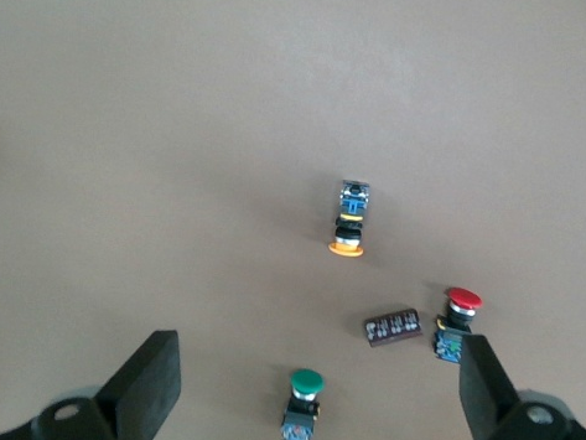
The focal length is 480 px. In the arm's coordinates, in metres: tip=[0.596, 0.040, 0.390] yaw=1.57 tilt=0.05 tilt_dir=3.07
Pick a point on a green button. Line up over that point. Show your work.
Green button: pixel (305, 404)
Going straight down, the gripper lands at: (342, 206)
Offset right in the picture ≈ -0.045 m
Offset up in the picture ≈ -0.232 m
Picture right, in the arm's axes = (cos(yaw), sin(yaw)) = (cos(1.57), sin(1.57)) = (0.001, 1.000)
Picture up, in the arm's axes = (-sin(yaw), cos(yaw)) = (-1.000, 0.001)
Move = offset right · picture right + offset up · picture up = -0.045 · (0.001, 1.000) + (-0.232) · (-1.000, 0.001) = (0.232, -0.045) m
New position = tip + move = (0.596, 0.040) + (0.232, -0.045) = (0.828, -0.005) m
Length of the move = √(0.232² + (-0.045)²) = 0.236 m
Lined up to begin with (within 0.02 m)? 0.236 ≥ 0.02, so no
